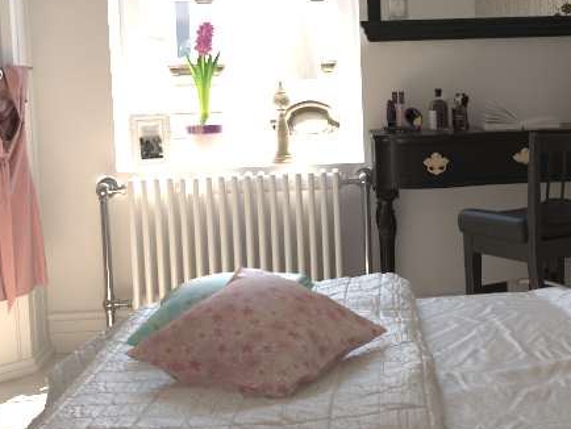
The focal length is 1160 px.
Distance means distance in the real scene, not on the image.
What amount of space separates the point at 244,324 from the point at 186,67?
2711mm

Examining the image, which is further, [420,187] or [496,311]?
[420,187]

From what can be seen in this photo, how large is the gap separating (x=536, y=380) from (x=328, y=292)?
2.51 ft

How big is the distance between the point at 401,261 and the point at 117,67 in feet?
4.44

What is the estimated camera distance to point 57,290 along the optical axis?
15.2 feet

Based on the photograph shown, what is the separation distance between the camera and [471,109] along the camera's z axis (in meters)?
4.50

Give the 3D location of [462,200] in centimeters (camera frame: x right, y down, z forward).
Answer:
(70, -5, 454)

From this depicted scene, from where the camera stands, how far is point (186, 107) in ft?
15.7

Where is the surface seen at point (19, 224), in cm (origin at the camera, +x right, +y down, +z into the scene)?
(-94, 3, 428)

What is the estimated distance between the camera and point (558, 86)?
4.47 meters

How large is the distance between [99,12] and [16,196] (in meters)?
0.78

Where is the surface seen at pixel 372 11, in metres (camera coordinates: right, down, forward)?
(0.34, -0.78, 4.44)

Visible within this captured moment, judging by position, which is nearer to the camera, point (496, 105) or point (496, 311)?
point (496, 311)

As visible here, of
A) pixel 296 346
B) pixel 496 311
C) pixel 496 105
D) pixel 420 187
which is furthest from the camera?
pixel 496 105

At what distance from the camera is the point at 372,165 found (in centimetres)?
440

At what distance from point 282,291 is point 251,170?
2.31 meters

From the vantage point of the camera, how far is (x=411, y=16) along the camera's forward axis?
4.45 meters

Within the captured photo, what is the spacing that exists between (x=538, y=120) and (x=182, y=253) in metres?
1.47

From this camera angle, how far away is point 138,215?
451cm

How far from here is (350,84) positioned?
4.74 metres

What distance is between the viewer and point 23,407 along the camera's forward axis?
3.96m

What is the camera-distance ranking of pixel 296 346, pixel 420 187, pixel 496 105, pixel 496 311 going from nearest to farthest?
pixel 296 346, pixel 496 311, pixel 420 187, pixel 496 105

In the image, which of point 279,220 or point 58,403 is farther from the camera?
point 279,220
